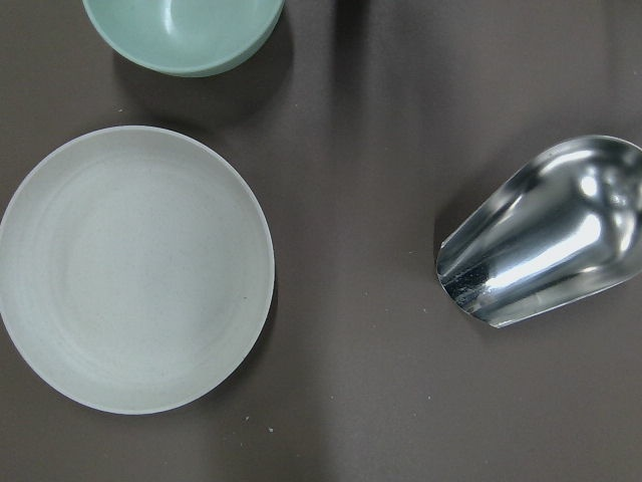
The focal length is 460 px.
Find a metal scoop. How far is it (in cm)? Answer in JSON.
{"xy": [548, 246], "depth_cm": 31.0}
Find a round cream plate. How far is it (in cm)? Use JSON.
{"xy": [129, 266], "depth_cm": 34.7}
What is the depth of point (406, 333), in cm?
33.8
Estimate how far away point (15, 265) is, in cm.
33.2
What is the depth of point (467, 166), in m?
0.336
